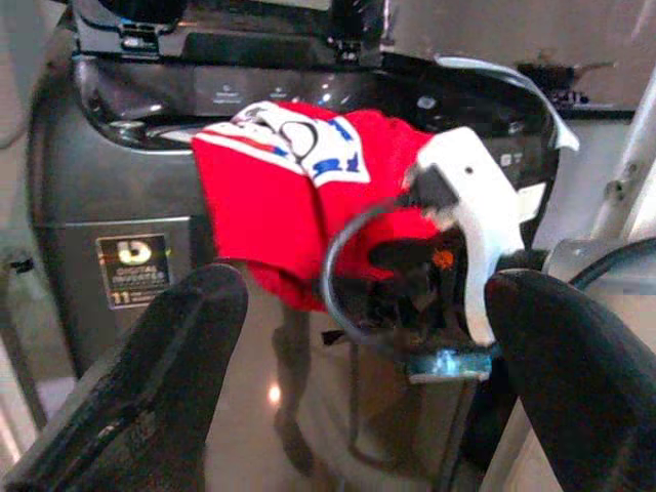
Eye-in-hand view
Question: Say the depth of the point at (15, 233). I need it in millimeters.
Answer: Around 305 mm.

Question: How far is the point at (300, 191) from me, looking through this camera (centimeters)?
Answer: It's about 33.8 cm away.

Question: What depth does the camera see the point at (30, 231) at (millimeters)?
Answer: Somewhere near 308 mm.

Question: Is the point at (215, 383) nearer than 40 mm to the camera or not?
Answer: No

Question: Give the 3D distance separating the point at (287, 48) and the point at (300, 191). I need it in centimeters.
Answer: They're about 41.9 cm apart.

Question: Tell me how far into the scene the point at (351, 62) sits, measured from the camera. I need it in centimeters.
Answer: I'd estimate 71.5 cm.

